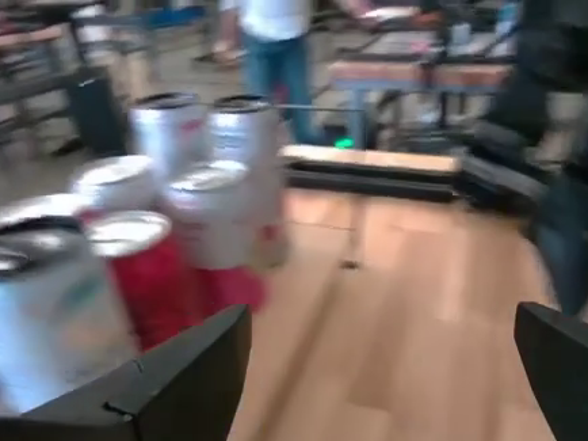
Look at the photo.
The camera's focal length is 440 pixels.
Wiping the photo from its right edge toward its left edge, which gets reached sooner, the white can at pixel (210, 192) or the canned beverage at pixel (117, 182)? the white can
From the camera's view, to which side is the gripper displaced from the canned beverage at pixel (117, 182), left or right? right
